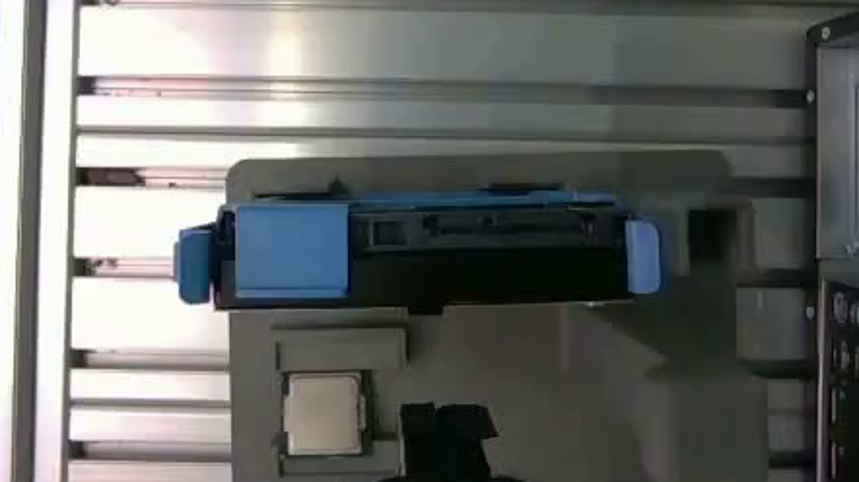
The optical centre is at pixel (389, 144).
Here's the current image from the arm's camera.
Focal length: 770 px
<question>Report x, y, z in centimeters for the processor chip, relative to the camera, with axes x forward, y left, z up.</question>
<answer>[31.9, 2.8, -11.0]</answer>
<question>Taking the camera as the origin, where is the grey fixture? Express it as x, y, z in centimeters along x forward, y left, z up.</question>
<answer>[32.8, -8.5, -8.9]</answer>
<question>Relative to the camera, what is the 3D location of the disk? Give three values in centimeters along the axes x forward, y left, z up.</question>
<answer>[18.4, -1.1, -2.5]</answer>
